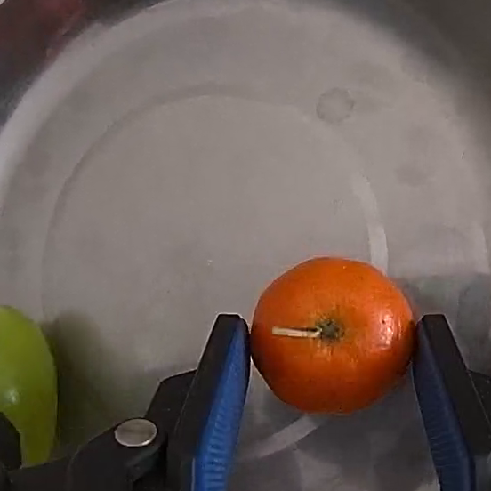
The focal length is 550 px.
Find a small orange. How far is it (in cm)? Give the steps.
Pixel: (334, 347)
Endpoints: (252, 336), (413, 336)
Size in pixels = 413 - 252 = 161 px
Actual size ≈ 3.5 cm
Depth = focal length × actual size / size in pixels = 550 × 3.5 / 161 = 12.0 cm
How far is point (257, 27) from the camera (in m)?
0.166
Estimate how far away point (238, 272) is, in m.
0.152
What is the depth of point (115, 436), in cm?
7.5
